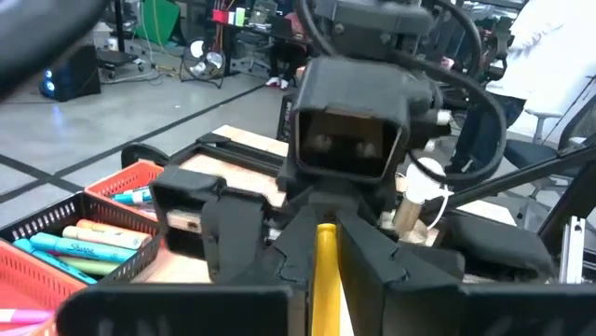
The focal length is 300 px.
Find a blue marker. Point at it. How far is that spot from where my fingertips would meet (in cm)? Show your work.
Where the fingertips would meet: at (328, 223), depth ≈ 11.0 cm
Blue marker: at (94, 251), depth ≈ 35.5 cm
Forward = object depth - fingertip depth = 35.5 - 11.0 = 24.5 cm
Right of the fingertips ≈ -25.4 cm
Down from the fingertips ≈ 7.7 cm
Total distance = √(forward² + right² + down²) = √(24.5² + (-25.4)² + 7.7²) = 36.1 cm
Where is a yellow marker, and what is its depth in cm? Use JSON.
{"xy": [328, 283], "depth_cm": 10.2}
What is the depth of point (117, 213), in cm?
41.1
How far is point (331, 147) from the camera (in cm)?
14.0
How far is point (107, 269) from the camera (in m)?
0.356
